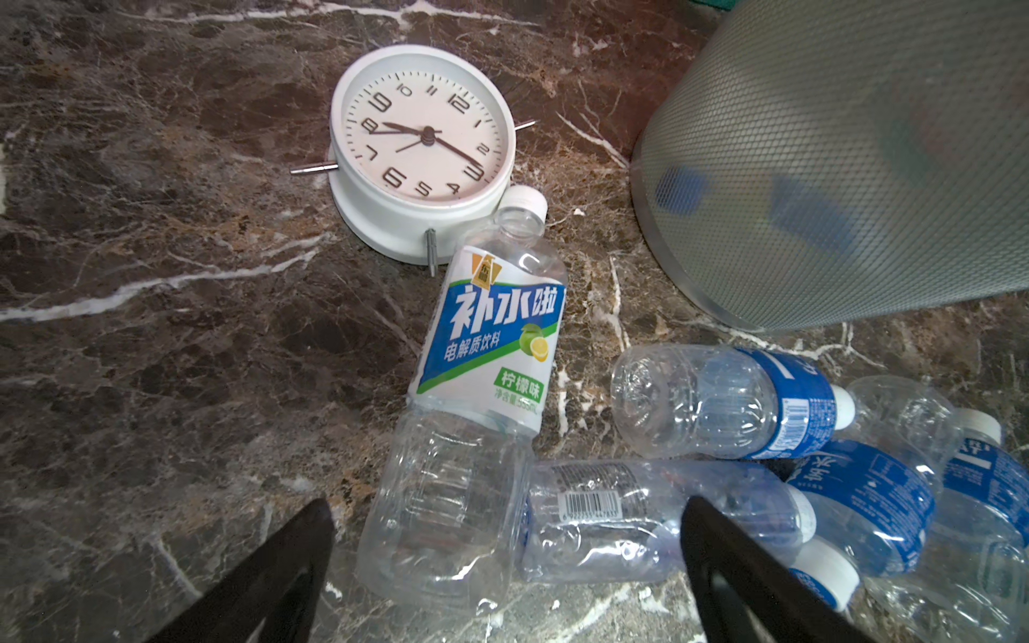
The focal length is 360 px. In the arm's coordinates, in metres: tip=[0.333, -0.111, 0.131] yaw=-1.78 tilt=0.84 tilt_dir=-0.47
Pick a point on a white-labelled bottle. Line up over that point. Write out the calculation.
White-labelled bottle: at (445, 516)
Going straight down, the gripper lands at: (462, 494)
Gap right in the image ≈ -0.007 m
Gap up in the image ≈ -0.007 m
Image right, in the arm's axes = (cos(yaw), sin(yaw)) = (cos(-1.78), sin(-1.78)) = (-0.208, -0.978)
Image up, in the arm's axes = (-sin(yaw), cos(yaw)) = (0.978, -0.208)
Move = gap right × image right + gap up × image up = -0.007 × (-0.208, -0.978) + (-0.007) × (0.978, -0.208) = (-0.005, 0.008) m
Goal = tip + move = (0.333, -0.111) + (-0.005, 0.008) = (0.328, -0.103) m
Length of the move = √((-0.005)² + 0.008²) = 0.009 m
Lined up before the move (within 0.02 m)? 0.009 < 0.02, so yes
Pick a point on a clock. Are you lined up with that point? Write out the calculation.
Clock: at (419, 117)
Going straight down, the gripper lands at: (462, 494)
Gap right in the image ≈ -0.028 m
Gap up in the image ≈ 0.186 m
Image right, in the arm's axes = (cos(yaw), sin(yaw)) = (cos(-1.78), sin(-1.78)) = (-0.208, -0.978)
Image up, in the arm's axes = (-sin(yaw), cos(yaw)) = (0.978, -0.208)
Move = gap right × image right + gap up × image up = -0.028 × (-0.208, -0.978) + 0.186 × (0.978, -0.208) = (0.188, -0.011) m
Goal = tip + move = (0.333, -0.111) + (0.188, -0.011) = (0.521, -0.122) m
Length of the move = √(0.188² + (-0.011)²) = 0.188 m
Lined up (within 0.02 m)? 0.188 ≥ 0.02, so no
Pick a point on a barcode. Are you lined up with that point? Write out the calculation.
Barcode: at (580, 505)
Going straight down, the gripper lands at: (462, 494)
Gap right in the image ≈ 0.057 m
Gap up in the image ≈ -0.007 m
Image right, in the arm's axes = (cos(yaw), sin(yaw)) = (cos(-1.78), sin(-1.78)) = (-0.208, -0.978)
Image up, in the arm's axes = (-sin(yaw), cos(yaw)) = (0.978, -0.208)
Move = gap right × image right + gap up × image up = 0.057 × (-0.208, -0.978) + (-0.007) × (0.978, -0.208) = (-0.019, -0.054) m
Goal = tip + move = (0.333, -0.111) + (-0.019, -0.054) = (0.314, -0.165) m
Length of the move = √((-0.019)² + (-0.054)²) = 0.057 m
Lined up (within 0.02 m)? 0.057 ≥ 0.02, so no
